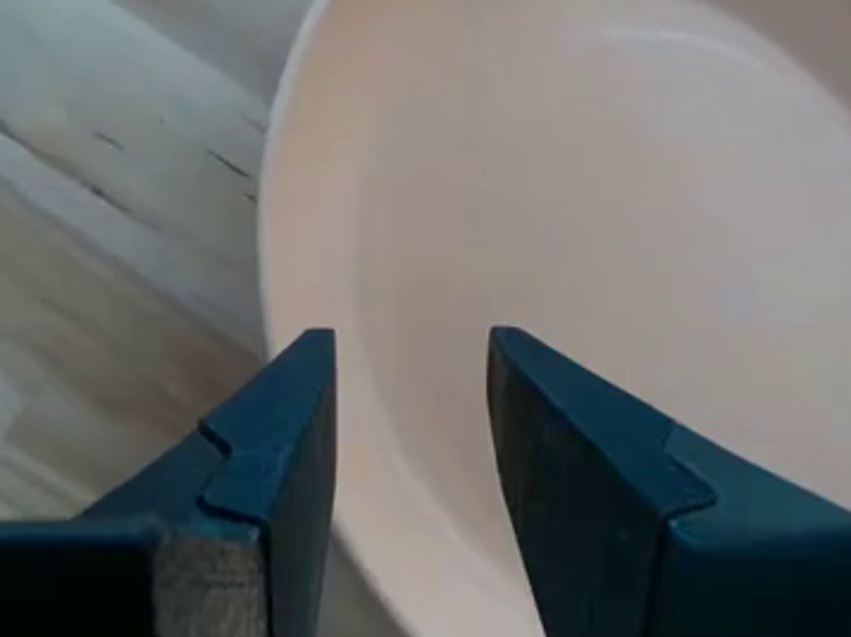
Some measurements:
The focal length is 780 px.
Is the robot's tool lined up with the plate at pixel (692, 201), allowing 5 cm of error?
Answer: Nope.
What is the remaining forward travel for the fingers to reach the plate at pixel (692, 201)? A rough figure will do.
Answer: Still 5 in.
